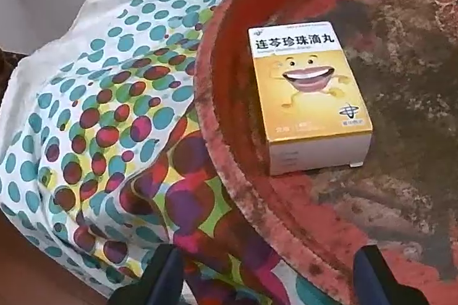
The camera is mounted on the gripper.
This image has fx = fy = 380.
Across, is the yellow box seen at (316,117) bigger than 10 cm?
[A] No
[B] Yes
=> [A] No
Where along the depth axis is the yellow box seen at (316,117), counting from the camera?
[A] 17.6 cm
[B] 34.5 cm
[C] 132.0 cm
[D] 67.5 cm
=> [A] 17.6 cm
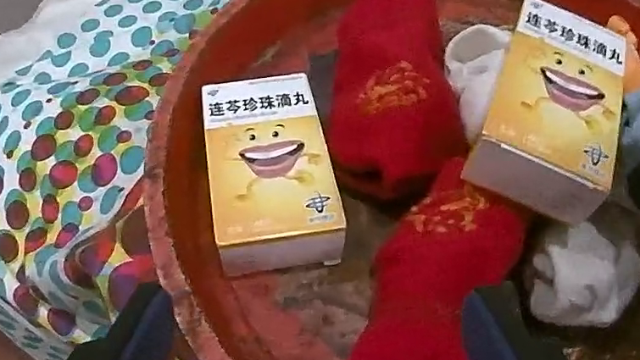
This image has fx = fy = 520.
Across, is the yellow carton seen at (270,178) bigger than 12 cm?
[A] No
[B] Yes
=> [A] No
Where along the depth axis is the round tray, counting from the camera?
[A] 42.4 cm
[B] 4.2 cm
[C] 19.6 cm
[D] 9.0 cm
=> [C] 19.6 cm
